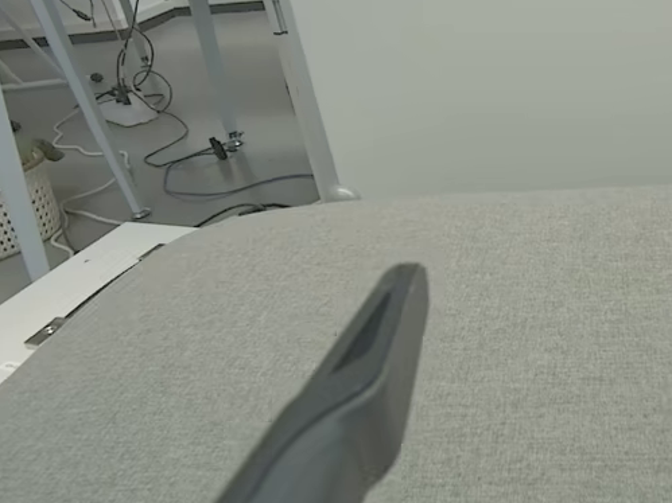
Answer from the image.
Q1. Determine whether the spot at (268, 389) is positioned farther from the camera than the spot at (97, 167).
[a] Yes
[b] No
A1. b

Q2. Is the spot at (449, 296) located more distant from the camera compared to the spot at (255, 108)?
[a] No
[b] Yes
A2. a

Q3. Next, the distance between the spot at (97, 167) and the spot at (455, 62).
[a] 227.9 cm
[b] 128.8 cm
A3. b

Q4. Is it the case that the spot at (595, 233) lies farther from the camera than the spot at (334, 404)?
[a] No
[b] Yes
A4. b

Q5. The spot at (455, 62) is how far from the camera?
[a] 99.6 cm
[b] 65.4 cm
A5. b

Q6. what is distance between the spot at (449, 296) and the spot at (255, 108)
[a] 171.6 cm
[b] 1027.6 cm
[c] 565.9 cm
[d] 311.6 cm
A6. a

